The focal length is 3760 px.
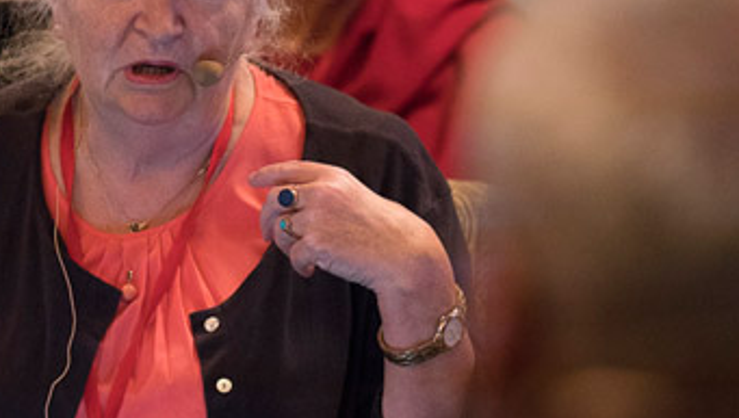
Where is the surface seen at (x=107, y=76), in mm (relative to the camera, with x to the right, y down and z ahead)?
(-303, -153, 4334)

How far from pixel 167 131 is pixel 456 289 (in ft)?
1.77

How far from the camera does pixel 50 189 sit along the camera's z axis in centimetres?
442

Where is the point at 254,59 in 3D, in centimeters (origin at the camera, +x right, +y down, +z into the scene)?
(-14, -19, 473)

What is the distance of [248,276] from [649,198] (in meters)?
2.65

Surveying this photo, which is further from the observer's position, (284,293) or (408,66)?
(408,66)

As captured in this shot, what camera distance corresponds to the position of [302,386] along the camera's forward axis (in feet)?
13.6

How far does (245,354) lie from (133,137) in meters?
0.38

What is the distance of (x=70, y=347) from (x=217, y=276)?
20 centimetres

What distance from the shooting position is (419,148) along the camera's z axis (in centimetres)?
439

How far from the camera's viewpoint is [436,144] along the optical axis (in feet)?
19.0

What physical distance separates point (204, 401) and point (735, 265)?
8.32 feet

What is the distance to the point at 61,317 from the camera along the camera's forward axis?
13.8 feet

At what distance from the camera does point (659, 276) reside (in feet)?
5.35

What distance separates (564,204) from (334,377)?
99.6 inches

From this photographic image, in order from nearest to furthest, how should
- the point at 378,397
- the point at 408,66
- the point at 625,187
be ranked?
1. the point at 625,187
2. the point at 378,397
3. the point at 408,66

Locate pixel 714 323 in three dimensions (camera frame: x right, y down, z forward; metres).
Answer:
(0.15, 0.05, 1.63)

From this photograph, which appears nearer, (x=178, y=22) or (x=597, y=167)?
(x=597, y=167)

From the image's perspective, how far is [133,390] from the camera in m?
4.18

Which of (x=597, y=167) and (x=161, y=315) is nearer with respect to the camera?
(x=597, y=167)

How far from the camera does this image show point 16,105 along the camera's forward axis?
4.58m

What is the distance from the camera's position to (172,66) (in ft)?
14.2

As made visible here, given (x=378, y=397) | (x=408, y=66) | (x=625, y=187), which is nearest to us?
(x=625, y=187)
